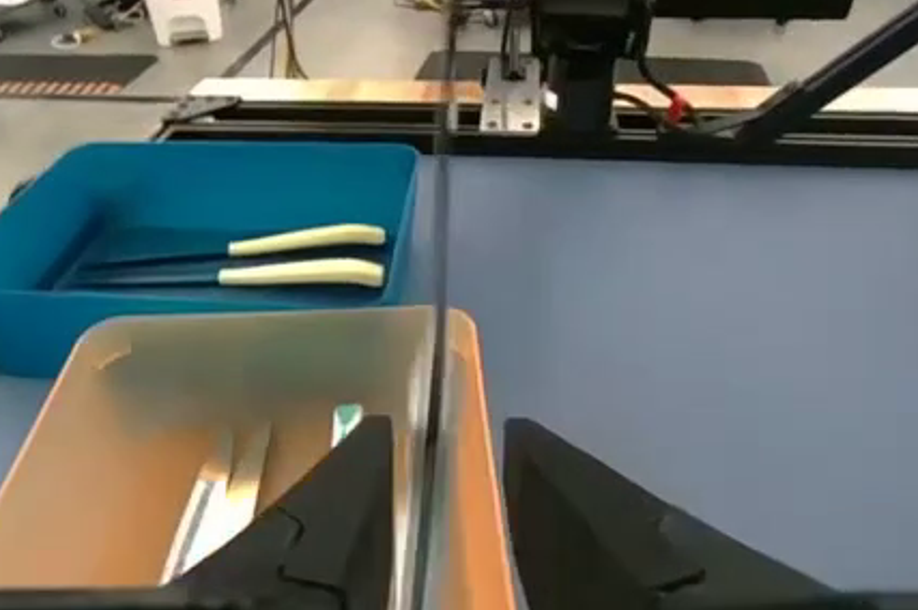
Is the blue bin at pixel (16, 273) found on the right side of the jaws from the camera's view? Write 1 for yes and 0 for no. 0
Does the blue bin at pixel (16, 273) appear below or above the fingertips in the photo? above
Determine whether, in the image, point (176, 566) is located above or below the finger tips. below
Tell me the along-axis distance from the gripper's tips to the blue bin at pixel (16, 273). 32.1cm
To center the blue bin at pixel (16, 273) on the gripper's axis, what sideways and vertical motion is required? 24.4cm to the left, 6.3cm down
